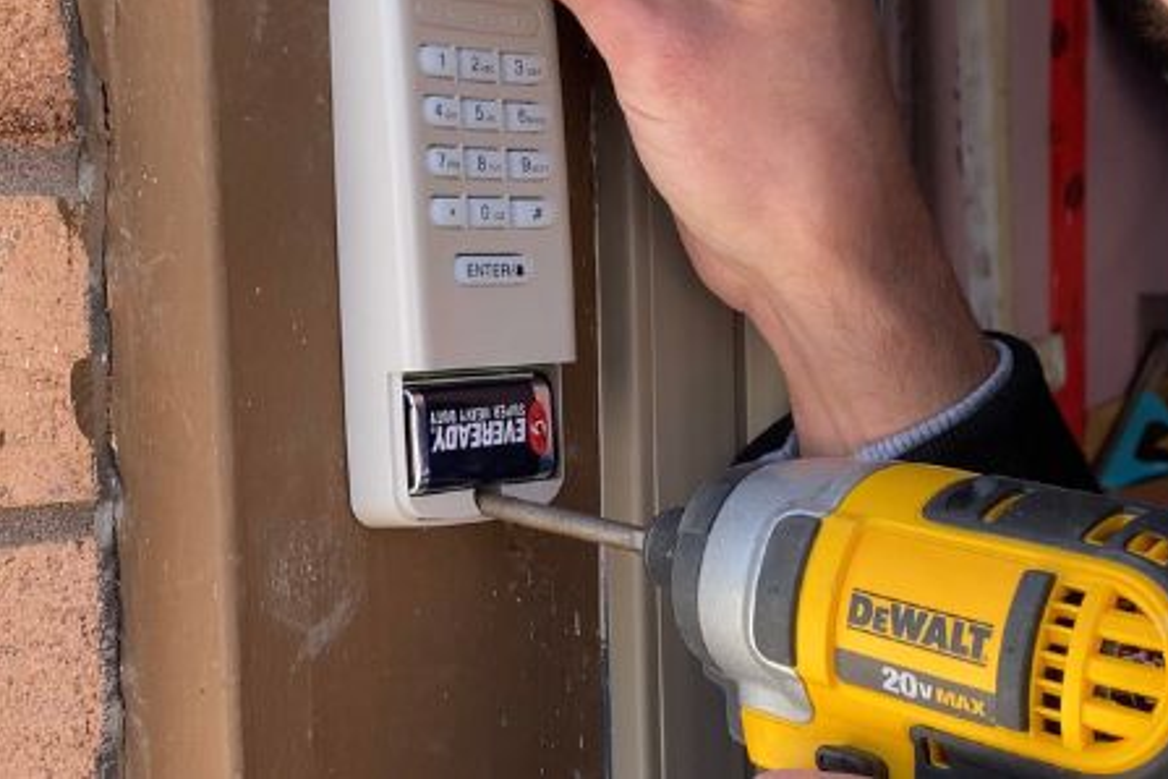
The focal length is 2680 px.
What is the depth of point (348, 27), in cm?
47.6
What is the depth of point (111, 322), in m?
0.477
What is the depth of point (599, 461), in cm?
52.0
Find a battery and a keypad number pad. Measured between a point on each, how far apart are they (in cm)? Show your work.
Battery: at (479, 430), depth ~ 48.0 cm
Keypad number pad: at (484, 137), depth ~ 48.4 cm
Difference in the image plane ~ 5.2 cm
Depth difference = 48.4 - 48.0 = 0.4 cm
Total distance = sqrt(difference in the image plane**2 + depth difference**2) = sqrt(5.2**2 + 0.4**2) = 5.2 cm
